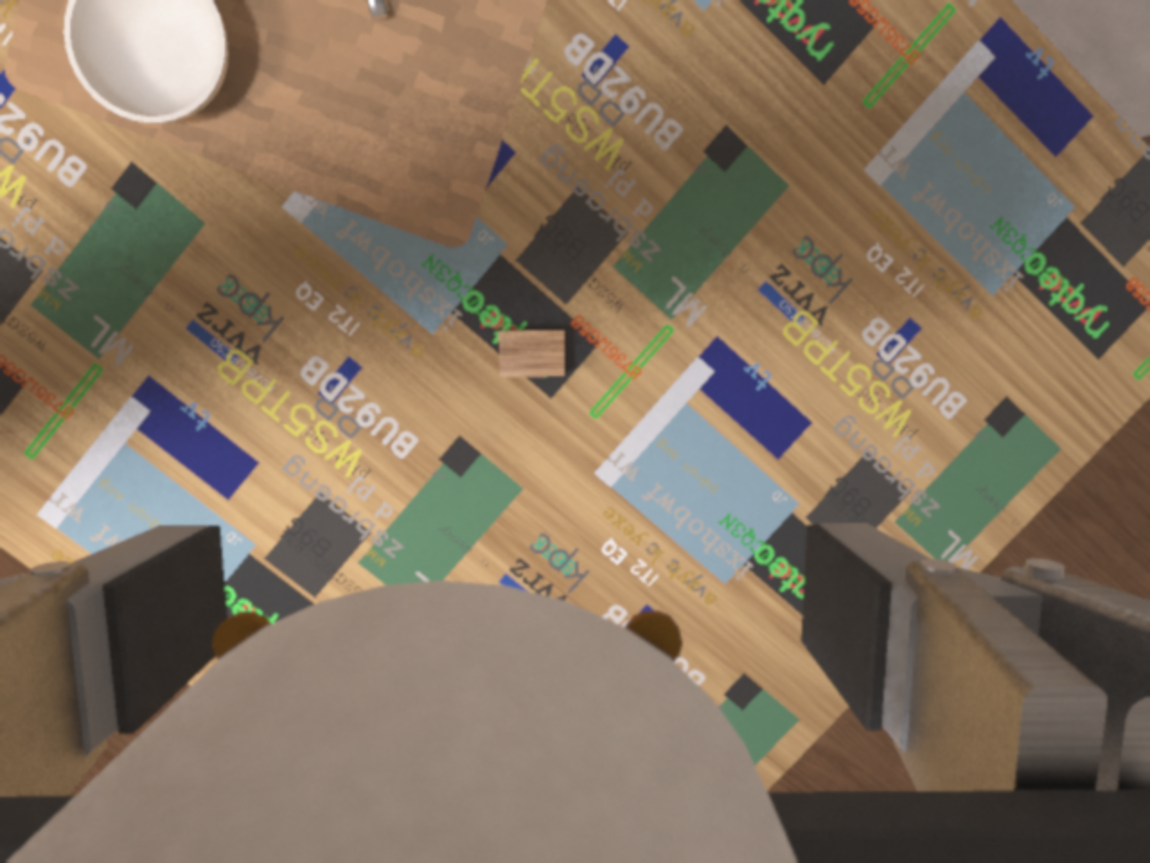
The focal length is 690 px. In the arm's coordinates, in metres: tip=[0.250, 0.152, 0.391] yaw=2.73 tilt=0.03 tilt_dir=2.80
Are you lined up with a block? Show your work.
Block: at (530, 353)
Where the gripper would land: (540, 402)
Offset right in the image ≈ -0.005 m
Offset up in the image ≈ 0.032 m
Image right, in the arm's axes = (cos(yaw), sin(yaw)) = (cos(2.73), sin(2.73)) = (-0.916, 0.400)
Image up, in the arm's axes = (-sin(yaw), cos(yaw)) = (-0.400, -0.916)
Move = offset right × image right + offset up × image up = -0.005 × (-0.916, 0.400) + 0.032 × (-0.400, -0.916) = (-0.008, -0.031) m
Goal = tip + move = (0.250, 0.152) + (-0.008, -0.031) = (0.242, 0.121) m
Length of the move = √((-0.008)² + (-0.031)²) = 0.032 m
Lined up (within 0.02 m)? 0.032 ≥ 0.02, so no
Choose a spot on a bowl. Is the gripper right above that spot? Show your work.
Bowl: at (148, 54)
Where the gripper would land: (540, 402)
Offset right in the image ≈ -0.226 m
Offset up in the image ≈ 0.203 m
Image right, in the arm's axes = (cos(yaw), sin(yaw)) = (cos(2.73), sin(2.73)) = (-0.916, 0.400)
Image up, in the arm's axes = (-sin(yaw), cos(yaw)) = (-0.400, -0.916)
Move = offset right × image right + offset up × image up = -0.226 × (-0.916, 0.400) + 0.203 × (-0.400, -0.916) = (0.126, -0.276) m
Goal = tip + move = (0.250, 0.152) + (0.126, -0.276) = (0.376, -0.124) m
Length of the move = √(0.126² + (-0.276)²) = 0.303 m
Lined up (within 0.02 m)? 0.303 ≥ 0.02, so no
